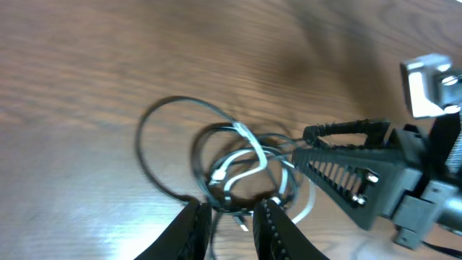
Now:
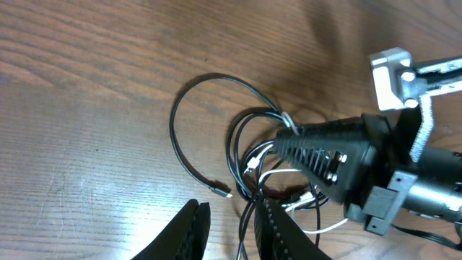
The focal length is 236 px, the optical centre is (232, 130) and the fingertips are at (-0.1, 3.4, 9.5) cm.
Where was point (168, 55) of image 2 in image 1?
[129, 84]
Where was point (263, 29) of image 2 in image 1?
[216, 54]
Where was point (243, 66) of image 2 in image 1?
[201, 88]
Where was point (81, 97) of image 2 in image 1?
[49, 129]
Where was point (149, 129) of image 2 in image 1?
[116, 153]
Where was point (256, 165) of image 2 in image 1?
[223, 176]
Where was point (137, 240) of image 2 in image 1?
[115, 258]
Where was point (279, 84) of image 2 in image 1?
[237, 101]
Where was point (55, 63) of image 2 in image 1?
[23, 101]
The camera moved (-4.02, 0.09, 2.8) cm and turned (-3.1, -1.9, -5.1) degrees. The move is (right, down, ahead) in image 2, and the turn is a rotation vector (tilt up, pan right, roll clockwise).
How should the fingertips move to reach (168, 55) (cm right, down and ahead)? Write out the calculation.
Match in image 1: (129, 84)
Lens distortion: small
With the camera's turn undone = (129, 84) rotated by (3.1, 1.9, 5.1) degrees = (142, 63)
Disparity in x = 142 - 168 = -26 px
Pixels from centre = 142 - 232 = -90 px
Depth = (focal length * move right - pixels from centre * move ahead) / disparity = (236 * (-4.02) - (-90) * 2.8) / (-26) = (-948.72 - (-252)) / (-26) = -696.72 / (-26) = 26.8 cm
Right of the camera = (x - centre x) * depth / focal length = (168 - 232) * 26.8 / 236 = -7.3 cm
Down from the camera = (y - centre y) * depth / focal length = (55 - 130) * 26.8 / 236 = -8.5 cm
From the fingertips = (right, down, depth) - fingertips = (-7.3, -8.5, 26.8) - (-0.1, 3.4, 9.5) = (-7.2, -11.9, 17.3) cm
Between the fingers? no
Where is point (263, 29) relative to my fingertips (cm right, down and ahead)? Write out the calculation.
Match in image 1: (216, 54)
Lens distortion: small
With the camera's turn undone = (216, 54) rotated by (3.1, 1.9, 5.1) degrees = (231, 39)
Disparity in x = 231 - 263 = -32 px
Pixels from centre = 231 - 232 = -1 px
Depth = (focal length * move right - pixels from centre * move ahead) / disparity = (236 * (-4.02) - (-1) * 2.8) / (-32) = (-948.72 - (-2.8)) / (-32) = -945.92 / (-32) = 29.6 cm
Right of the camera = (x - centre x) * depth / focal length = (263 - 232) * 29.6 / 236 = 3.9 cm
Down from the camera = (y - centre y) * depth / focal length = (29 - 130) * 29.6 / 236 = -12.7 cm
From the fingertips = (right, down, depth) - fingertips = (3.9, -12.7, 29.6) - (-0.1, 3.4, 9.5) = (4.0, -16.1, 20.1) cm
Between the fingers? no
